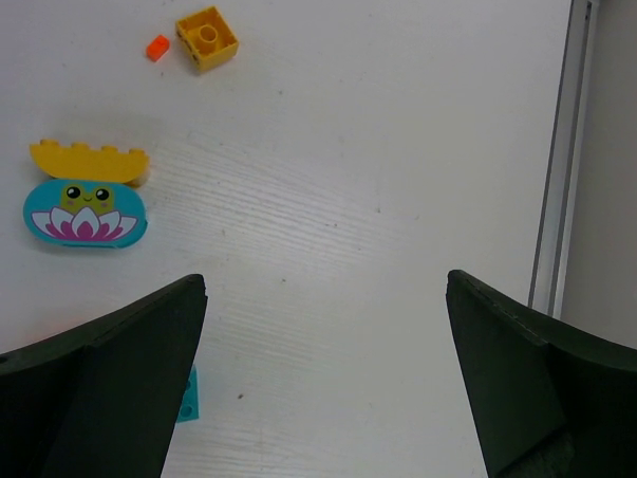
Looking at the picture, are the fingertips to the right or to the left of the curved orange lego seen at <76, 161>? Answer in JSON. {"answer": "right"}
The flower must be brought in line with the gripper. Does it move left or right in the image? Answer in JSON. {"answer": "right"}
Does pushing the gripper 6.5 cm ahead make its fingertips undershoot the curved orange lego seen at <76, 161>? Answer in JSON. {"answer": true}
